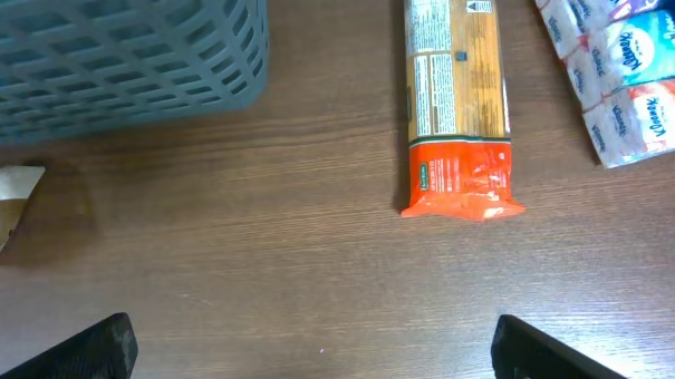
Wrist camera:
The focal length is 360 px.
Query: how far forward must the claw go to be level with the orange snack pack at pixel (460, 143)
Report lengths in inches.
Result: 9.0 inches or so.
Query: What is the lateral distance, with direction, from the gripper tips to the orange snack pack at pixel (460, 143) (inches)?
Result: Just about 4.8 inches to the right.
